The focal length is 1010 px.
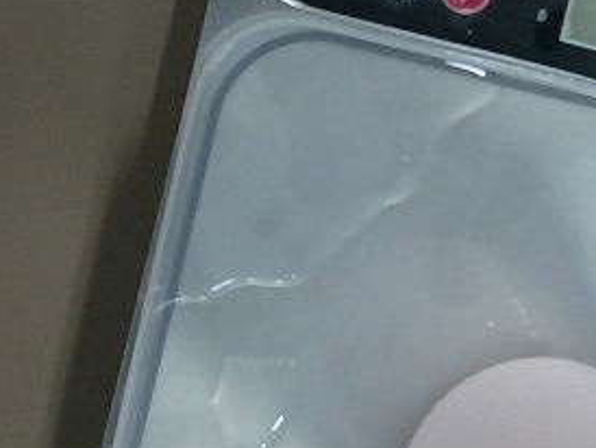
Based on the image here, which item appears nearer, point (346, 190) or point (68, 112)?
point (346, 190)

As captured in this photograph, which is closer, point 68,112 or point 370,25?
point 370,25

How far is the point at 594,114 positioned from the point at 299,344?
77 millimetres

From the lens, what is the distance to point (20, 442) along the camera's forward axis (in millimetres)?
245

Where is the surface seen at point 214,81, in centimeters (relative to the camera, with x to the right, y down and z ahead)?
(-1.6, -2.8, 19.8)

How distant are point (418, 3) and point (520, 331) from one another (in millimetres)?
72

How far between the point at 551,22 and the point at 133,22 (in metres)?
0.094

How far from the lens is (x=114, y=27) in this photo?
0.755 feet

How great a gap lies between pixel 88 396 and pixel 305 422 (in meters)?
0.061

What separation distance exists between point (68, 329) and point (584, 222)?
0.120 m

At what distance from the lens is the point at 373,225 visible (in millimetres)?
205

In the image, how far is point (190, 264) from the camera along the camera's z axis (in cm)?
20.4

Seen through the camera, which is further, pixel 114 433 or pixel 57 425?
pixel 57 425

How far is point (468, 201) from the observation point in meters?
0.205

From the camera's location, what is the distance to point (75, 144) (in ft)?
0.769

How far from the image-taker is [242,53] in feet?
0.646

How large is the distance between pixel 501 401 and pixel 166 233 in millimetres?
73

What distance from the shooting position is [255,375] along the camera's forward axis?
0.685ft

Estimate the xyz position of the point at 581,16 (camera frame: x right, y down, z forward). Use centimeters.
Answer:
(6.2, -4.5, 21.7)

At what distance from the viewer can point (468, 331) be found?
0.210 meters

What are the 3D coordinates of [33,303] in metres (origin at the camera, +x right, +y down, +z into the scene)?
(-0.061, 0.018, 0.240)
